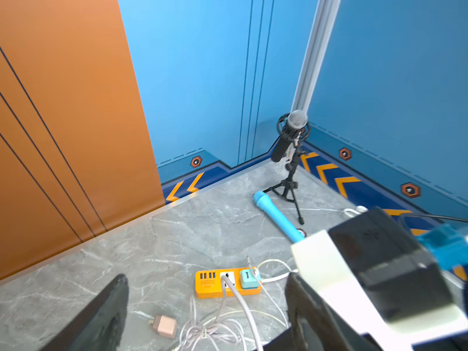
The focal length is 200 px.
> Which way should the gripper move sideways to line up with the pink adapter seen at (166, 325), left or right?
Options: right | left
left
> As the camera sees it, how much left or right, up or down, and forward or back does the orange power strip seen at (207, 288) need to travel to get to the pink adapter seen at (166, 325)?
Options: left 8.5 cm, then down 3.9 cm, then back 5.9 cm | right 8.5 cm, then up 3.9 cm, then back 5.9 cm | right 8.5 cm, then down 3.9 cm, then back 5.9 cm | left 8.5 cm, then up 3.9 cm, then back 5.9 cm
left 8.5 cm, then down 3.9 cm, then back 5.9 cm
